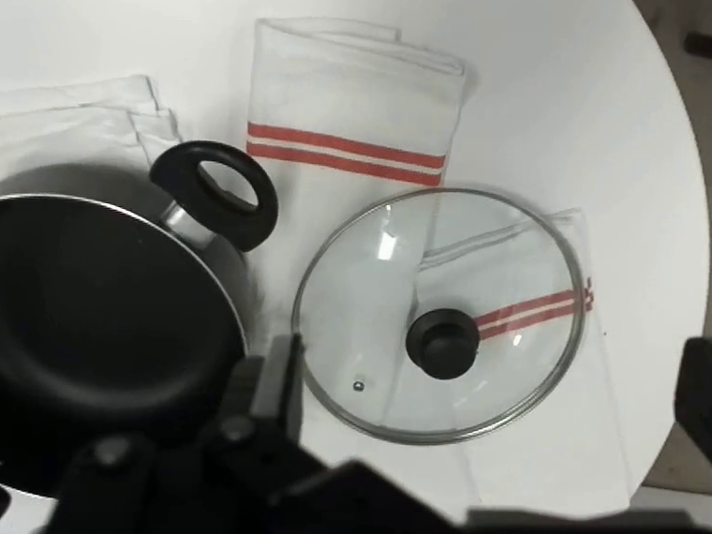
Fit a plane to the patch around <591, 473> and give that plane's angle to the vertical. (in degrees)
90 degrees.

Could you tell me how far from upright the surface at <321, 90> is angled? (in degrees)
88 degrees.

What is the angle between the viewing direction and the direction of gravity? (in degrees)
25 degrees.

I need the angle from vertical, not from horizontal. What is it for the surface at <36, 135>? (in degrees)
89 degrees.

